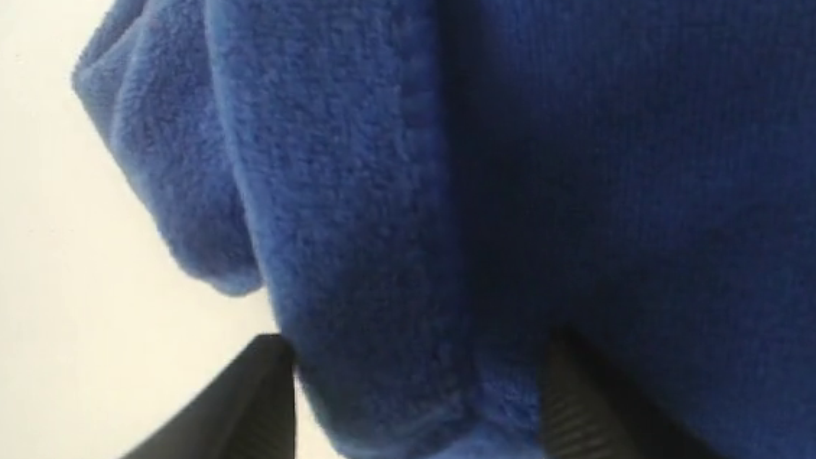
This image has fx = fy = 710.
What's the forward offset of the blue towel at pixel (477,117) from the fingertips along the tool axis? Something like 0.006 metres.
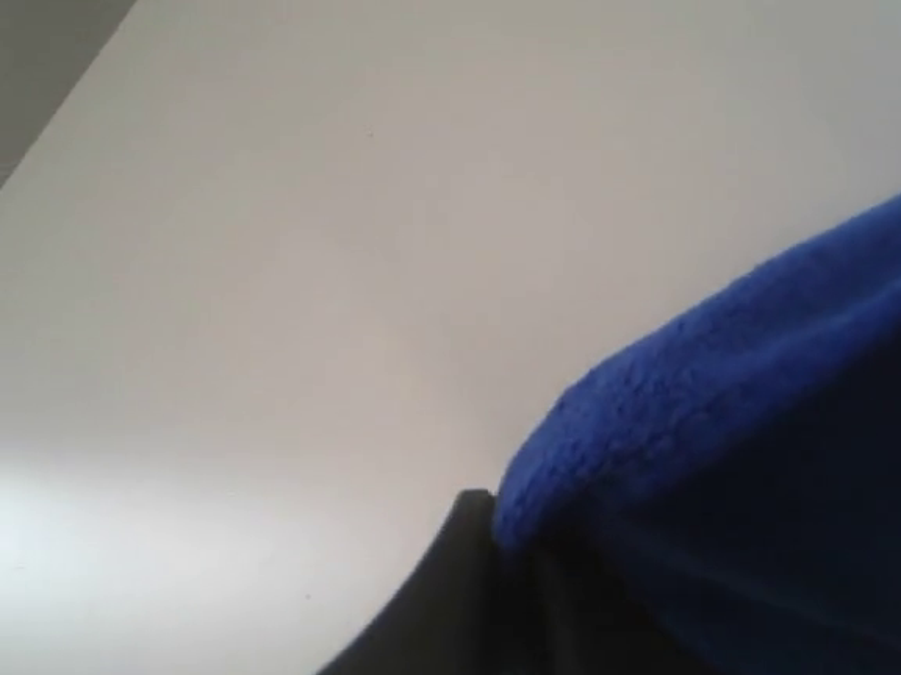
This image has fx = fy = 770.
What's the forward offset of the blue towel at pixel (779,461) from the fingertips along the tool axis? Something like 0.020 metres.
